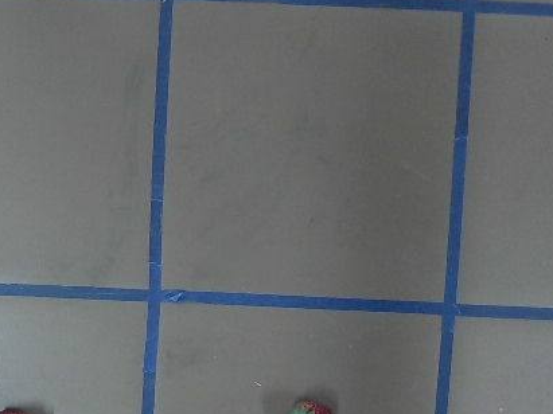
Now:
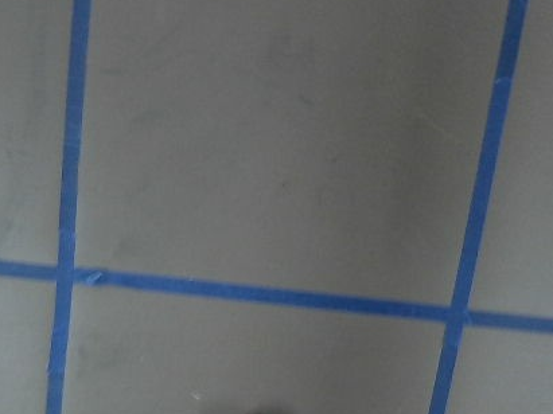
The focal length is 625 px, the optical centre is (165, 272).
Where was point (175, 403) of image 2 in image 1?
[242, 391]
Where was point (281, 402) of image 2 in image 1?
[323, 385]
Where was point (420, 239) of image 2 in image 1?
[415, 253]
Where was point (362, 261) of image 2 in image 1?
[374, 272]
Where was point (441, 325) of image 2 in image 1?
[439, 317]
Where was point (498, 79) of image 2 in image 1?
[457, 137]
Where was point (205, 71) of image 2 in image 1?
[250, 143]
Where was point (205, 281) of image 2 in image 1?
[259, 294]
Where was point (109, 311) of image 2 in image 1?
[188, 321]
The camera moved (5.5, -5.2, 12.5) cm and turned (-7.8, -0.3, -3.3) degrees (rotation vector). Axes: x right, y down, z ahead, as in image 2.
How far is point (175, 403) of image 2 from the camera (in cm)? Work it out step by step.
Same point in image 1: (242, 391)
Lens distortion: small
With the camera's turn undone = (242, 391) rotated by (7.8, 0.3, 3.3) degrees = (240, 309)
Parallax in y = 309 − 403 = -94 px
Pixels from centre = 309 − 272 = 37 px
Depth = (focal length × move down − pixels from centre × move ahead) / parallax = (625 × (-5.2) − 37 × 12.5) / (-94) = (-3250 − 462.5) / (-94) = -3712.5 / (-94) = 39.5 cm
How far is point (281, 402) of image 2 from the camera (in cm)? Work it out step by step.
Same point in image 1: (323, 385)
Lens distortion: small
With the camera's turn undone = (323, 385) rotated by (7.8, 0.3, 3.3) degrees = (320, 308)
Parallax in y = 308 − 402 = -94 px
Pixels from centre = 308 − 272 = 36 px
Depth = (focal length × move down − pixels from centre × move ahead) / parallax = (625 × (-5.2) − 36 × 12.5) / (-94) = (-3250 − 450) / (-94) = -3700 / (-94) = 39.4 cm
